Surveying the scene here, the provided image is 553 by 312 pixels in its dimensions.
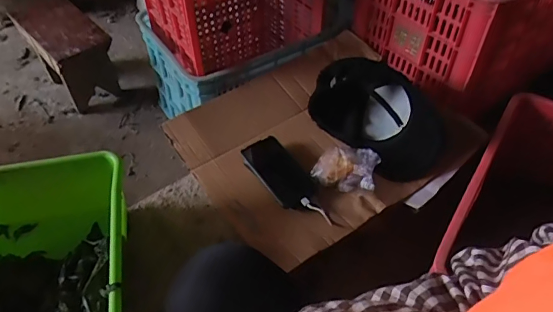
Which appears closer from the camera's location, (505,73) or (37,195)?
(37,195)

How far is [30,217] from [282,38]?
0.861m

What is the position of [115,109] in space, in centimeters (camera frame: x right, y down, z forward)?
(-50.8, -14.6, 138.9)

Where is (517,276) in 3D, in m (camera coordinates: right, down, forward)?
(0.128, 0.064, 0.234)

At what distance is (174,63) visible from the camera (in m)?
1.042

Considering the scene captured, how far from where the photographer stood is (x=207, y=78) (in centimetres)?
101.4

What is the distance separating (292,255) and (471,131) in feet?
1.444

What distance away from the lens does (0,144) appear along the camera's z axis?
128.5 cm

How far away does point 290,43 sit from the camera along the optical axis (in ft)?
4.376

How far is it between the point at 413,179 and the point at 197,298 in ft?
1.792

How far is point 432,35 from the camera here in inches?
36.19

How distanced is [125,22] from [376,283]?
1357mm

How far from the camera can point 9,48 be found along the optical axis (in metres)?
1.638

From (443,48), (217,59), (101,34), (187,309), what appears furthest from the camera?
(217,59)

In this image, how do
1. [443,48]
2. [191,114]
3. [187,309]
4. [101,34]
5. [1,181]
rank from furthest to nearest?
1. [101,34]
2. [191,114]
3. [443,48]
4. [1,181]
5. [187,309]

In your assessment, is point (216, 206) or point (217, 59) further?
point (217, 59)

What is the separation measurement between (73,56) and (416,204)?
3.103ft

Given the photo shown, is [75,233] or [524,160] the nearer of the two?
[75,233]

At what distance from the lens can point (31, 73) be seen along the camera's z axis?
4.990 feet

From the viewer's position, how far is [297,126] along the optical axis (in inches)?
37.51

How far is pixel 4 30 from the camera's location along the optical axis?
5.590 feet

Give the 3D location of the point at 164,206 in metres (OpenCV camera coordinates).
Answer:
(-0.212, 0.095, 0.833)

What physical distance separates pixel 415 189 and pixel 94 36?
36.93 inches
